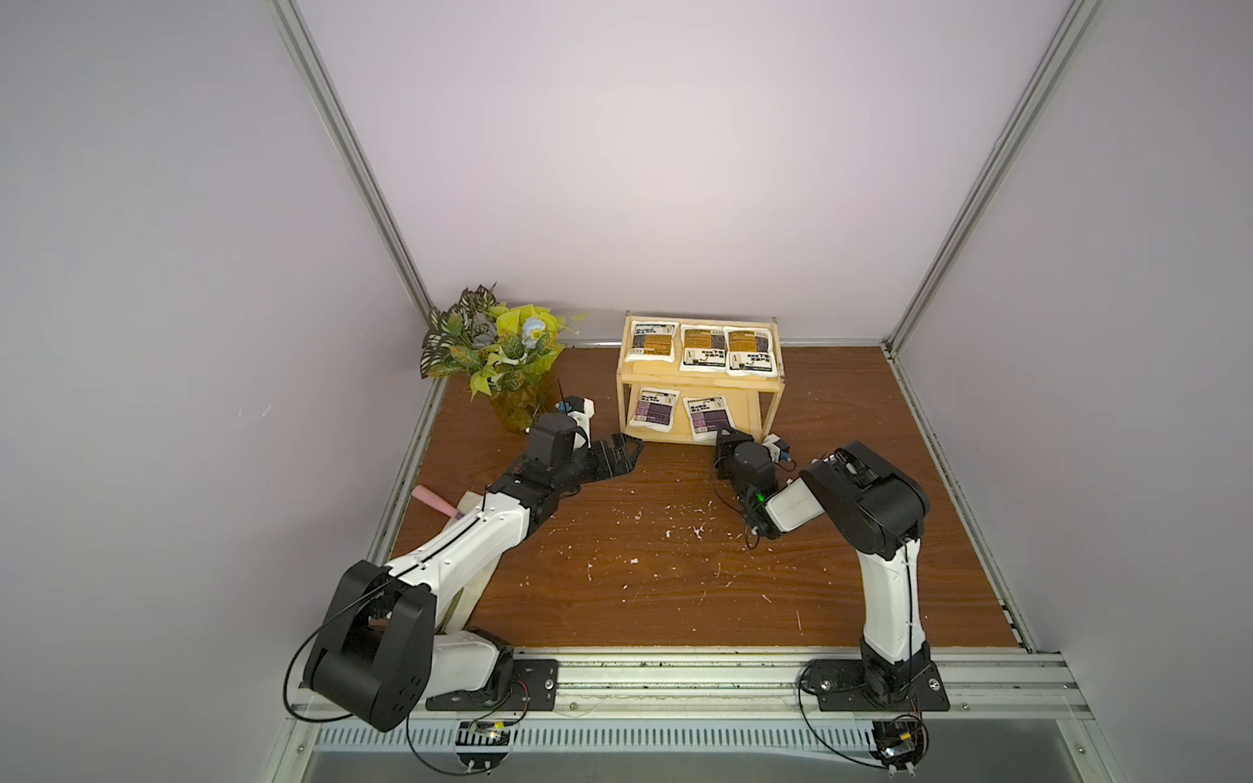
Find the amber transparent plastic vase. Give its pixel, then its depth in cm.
(520, 400), 107.9 cm
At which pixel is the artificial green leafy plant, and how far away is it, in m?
(487, 341), 1.007 m
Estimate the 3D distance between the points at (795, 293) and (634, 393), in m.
0.452
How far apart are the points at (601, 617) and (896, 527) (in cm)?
51.6
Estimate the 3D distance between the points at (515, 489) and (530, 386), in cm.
44.3
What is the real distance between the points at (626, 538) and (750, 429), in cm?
36.0
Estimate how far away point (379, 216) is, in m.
0.961
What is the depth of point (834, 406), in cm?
111.8
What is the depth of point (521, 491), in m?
0.634
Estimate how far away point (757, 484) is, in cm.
80.5
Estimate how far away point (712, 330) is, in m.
0.952
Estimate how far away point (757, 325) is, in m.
0.975
